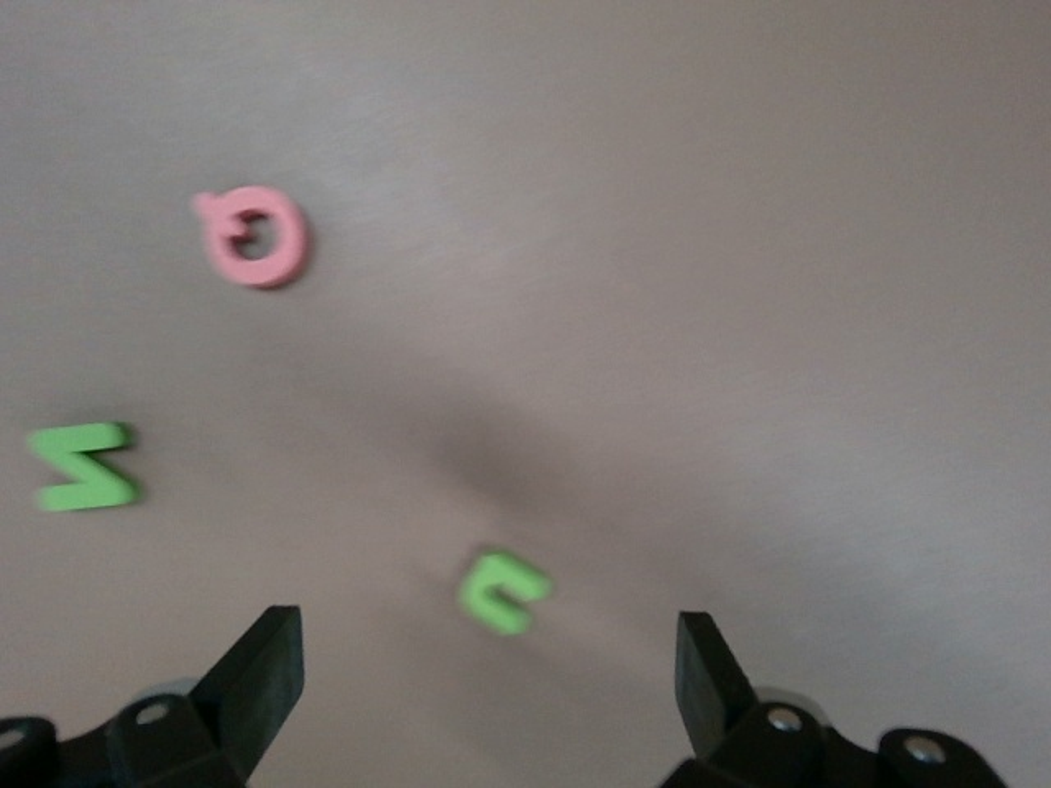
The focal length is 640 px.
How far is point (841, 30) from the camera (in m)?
0.211
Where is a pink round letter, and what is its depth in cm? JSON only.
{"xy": [255, 238], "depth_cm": 22.2}
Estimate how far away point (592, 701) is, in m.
0.234
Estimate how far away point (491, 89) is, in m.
0.216
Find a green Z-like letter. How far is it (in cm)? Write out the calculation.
Location: (82, 467)
Opposite edges: (79, 426), (88, 509)
Span in the image = √((88 - 79)² + (509 - 426)²) = 83 px
Physical span ≈ 3.0 cm
Depth = focal length · physical span / span in the image = 640 · 3.0 / 83 = 23.1 cm
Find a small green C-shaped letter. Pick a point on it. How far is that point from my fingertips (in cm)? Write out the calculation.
Where the fingertips would meet: at (490, 641), depth ≈ 16.4 cm
Small green C-shaped letter: at (501, 588), depth ≈ 22.9 cm
Ahead = object depth - fingertip depth = 22.9 - 16.4 = 6.5 cm
Right of the fingertips ≈ 0.0 cm
Down from the fingertips ≈ 0.5 cm
Distance = √(ahead² + right² + down²) = √(6.5² + 0.0² + 0.5²) = 6.5 cm
